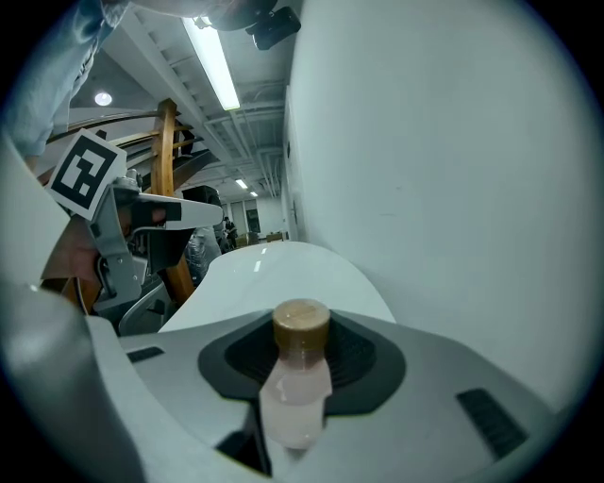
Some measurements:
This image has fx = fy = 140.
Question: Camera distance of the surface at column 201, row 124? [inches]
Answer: 34.8 in

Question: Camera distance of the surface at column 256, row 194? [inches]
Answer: 103.5 in

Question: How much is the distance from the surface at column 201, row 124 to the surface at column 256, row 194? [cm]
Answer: 175.1 cm

